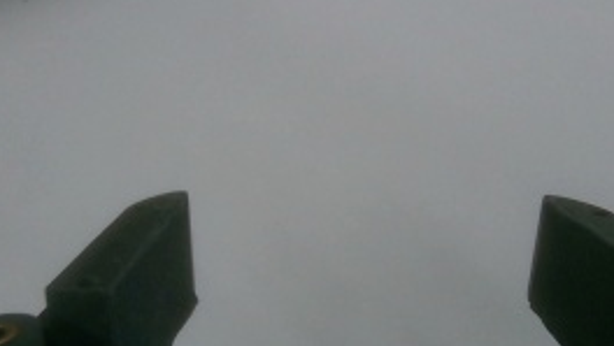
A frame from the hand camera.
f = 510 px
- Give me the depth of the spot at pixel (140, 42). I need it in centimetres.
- About 31.5 centimetres.
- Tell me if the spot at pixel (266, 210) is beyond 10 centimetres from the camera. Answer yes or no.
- Yes
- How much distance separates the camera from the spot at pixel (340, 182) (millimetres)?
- Looks like 242 millimetres.
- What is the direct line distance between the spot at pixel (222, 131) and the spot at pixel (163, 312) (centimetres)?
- Estimated: 18.6 centimetres.
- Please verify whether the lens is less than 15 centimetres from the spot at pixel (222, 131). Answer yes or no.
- No
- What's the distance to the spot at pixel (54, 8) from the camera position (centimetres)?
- Around 33.9 centimetres.
